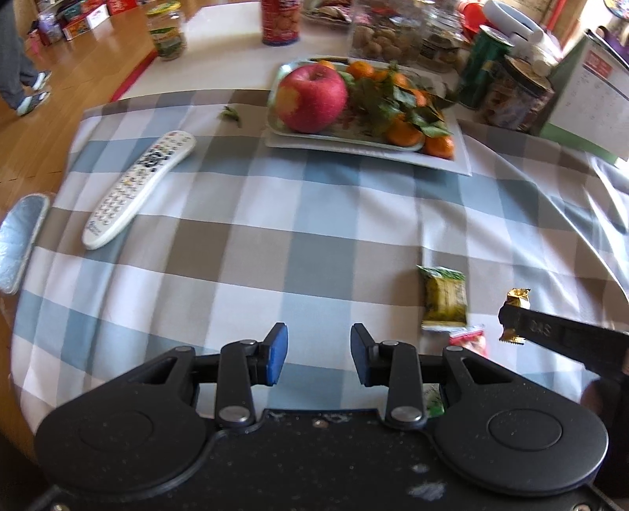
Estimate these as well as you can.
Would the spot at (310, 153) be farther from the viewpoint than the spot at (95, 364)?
Yep.

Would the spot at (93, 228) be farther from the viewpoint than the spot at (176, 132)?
Nope.

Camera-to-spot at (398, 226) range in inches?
12.1 inches.

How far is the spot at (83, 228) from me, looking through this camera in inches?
11.4 inches.

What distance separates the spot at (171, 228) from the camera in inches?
11.6 inches.

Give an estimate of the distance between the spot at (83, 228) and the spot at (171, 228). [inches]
5.8 inches.

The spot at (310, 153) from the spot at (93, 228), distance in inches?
10.9 inches.

